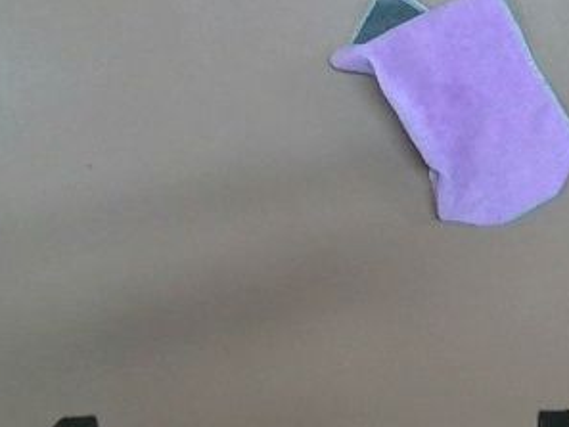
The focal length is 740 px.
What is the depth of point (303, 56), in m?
0.615
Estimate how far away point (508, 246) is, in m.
0.632
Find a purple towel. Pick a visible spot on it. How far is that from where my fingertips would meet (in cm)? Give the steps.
Where the fingertips would meet: at (323, 424), depth ≈ 16.4 cm
Purple towel: at (472, 98), depth ≈ 60.7 cm
Forward = object depth - fingertip depth = 60.7 - 16.4 = 44.3 cm
Right of the fingertips ≈ 9.2 cm
Down from the fingertips ≈ -10.5 cm
Straight-line distance = sqrt(forward^2 + right^2 + down^2) = sqrt(44.3^2 + 9.2^2 + (-10.5)^2) = 46.4 cm
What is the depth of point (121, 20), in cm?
61.6
